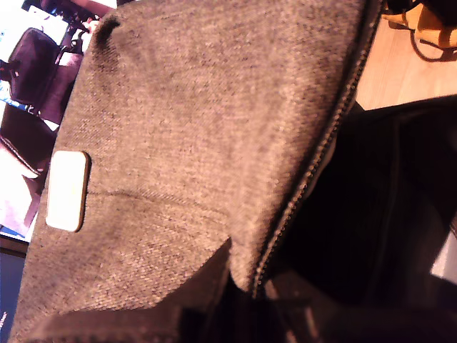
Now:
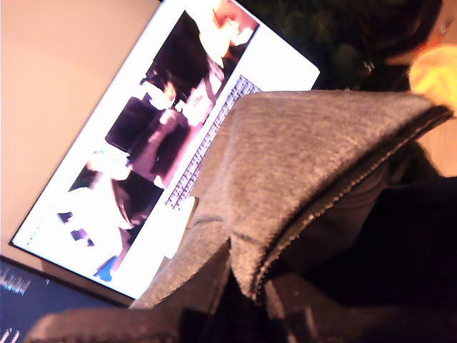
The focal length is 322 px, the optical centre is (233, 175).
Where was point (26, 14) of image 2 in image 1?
out of view
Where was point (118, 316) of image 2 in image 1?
on the gripper
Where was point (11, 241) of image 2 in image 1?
out of view
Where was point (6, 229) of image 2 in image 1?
out of view
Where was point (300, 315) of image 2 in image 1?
on the gripper
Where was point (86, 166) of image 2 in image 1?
out of view
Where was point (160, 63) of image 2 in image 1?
out of view
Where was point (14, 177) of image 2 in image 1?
out of view
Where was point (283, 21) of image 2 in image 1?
out of view
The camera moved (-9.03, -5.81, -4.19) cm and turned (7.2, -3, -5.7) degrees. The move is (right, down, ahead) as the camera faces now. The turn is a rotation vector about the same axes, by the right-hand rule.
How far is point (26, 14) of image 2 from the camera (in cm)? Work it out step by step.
Same point in image 1: out of view, so can't triangulate
Estimated depth ≈ 52.2 cm
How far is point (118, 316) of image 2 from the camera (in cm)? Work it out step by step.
Same point in image 1: it moves with the camera, so can't triangulate
Estimated depth ≈ 5.7 cm
